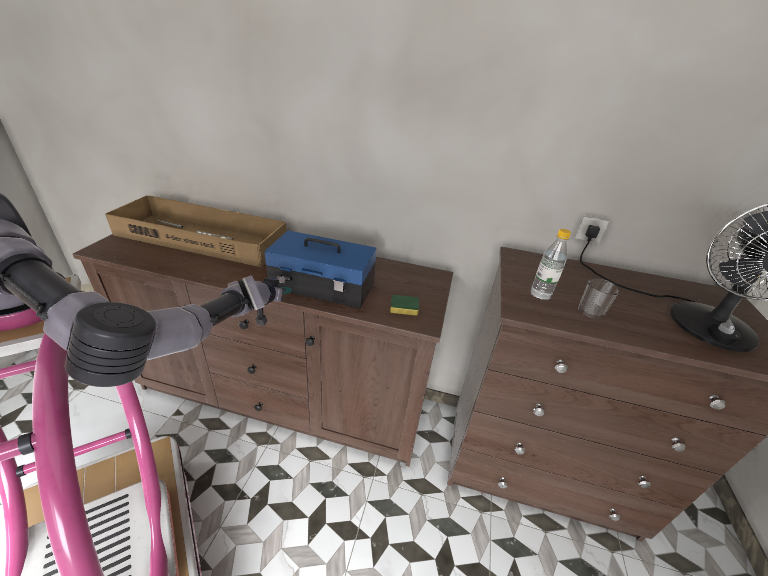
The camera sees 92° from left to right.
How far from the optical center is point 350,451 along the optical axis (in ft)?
5.547

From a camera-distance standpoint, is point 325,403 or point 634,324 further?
point 325,403

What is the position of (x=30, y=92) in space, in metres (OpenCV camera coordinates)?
(-1.492, -0.825, 1.570)

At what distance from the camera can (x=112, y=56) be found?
4.575 feet

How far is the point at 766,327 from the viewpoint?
1099mm

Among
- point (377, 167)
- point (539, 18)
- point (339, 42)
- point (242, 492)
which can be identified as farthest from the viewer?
point (242, 492)

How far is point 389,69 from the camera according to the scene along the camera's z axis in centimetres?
118.7

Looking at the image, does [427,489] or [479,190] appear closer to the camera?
[479,190]

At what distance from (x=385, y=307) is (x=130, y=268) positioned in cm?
94.5

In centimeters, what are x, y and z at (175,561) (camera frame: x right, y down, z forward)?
(-62.1, 81.5, 110.9)

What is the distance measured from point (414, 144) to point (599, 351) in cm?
87.3

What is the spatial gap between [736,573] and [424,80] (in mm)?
2129

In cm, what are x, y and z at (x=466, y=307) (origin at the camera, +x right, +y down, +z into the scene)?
(35.5, 8.4, 160.0)

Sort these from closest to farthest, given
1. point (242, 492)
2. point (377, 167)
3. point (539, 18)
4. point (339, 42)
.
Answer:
point (539, 18) < point (339, 42) < point (377, 167) < point (242, 492)

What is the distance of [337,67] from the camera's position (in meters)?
1.221

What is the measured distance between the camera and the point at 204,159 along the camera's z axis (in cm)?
153.3

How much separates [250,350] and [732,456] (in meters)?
1.621

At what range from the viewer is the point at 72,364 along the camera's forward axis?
56.7cm

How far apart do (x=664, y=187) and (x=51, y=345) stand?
1.646m

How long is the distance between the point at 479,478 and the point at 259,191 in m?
1.470

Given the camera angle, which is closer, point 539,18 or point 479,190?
point 539,18

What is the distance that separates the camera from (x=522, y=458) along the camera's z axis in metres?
1.352

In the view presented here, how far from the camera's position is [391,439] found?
155.5cm
